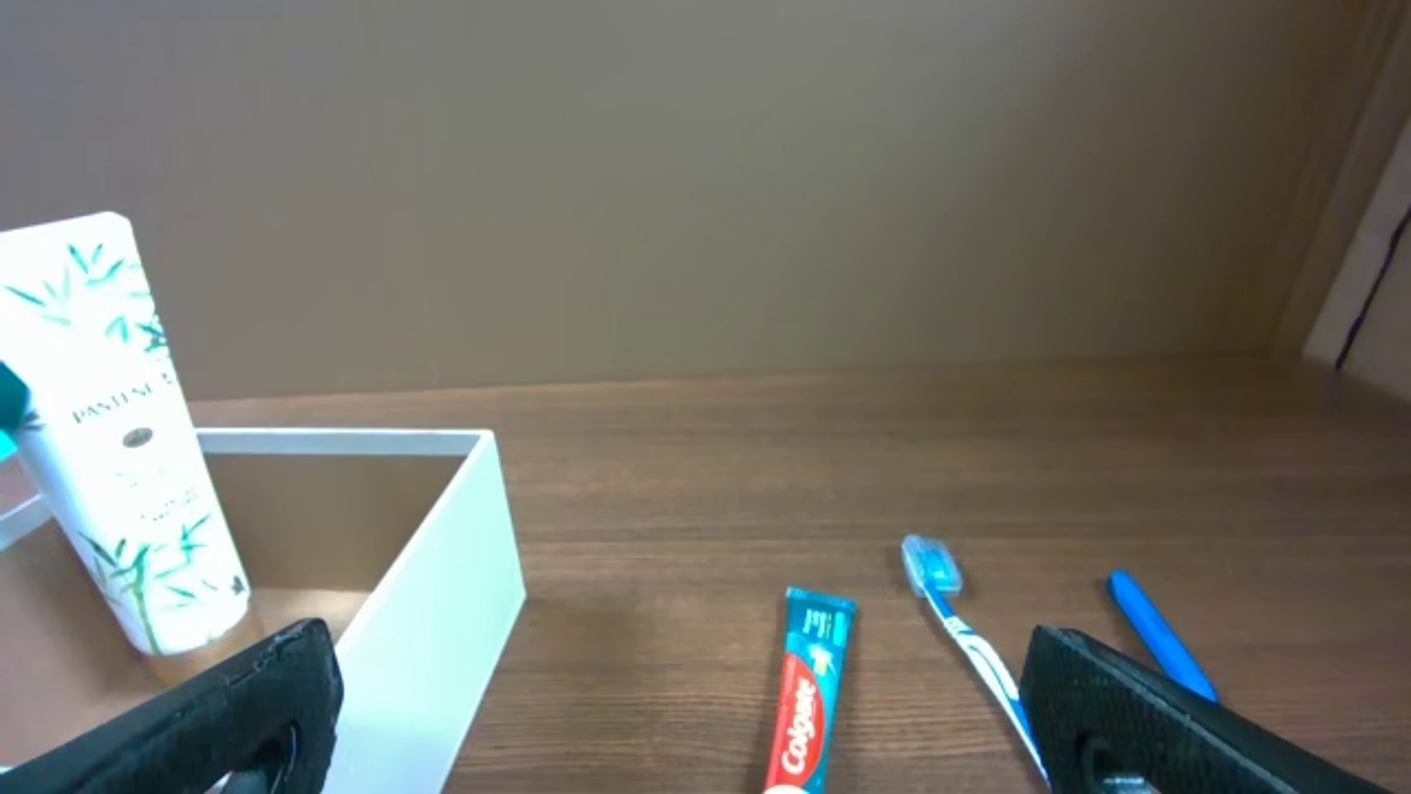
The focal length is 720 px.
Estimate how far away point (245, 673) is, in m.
0.07
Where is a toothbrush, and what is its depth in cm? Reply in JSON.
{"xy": [933, 572], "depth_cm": 37.3}
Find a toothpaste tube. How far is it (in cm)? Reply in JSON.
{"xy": [821, 614], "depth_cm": 34.8}
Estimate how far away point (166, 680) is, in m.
0.32
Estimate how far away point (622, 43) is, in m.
0.51
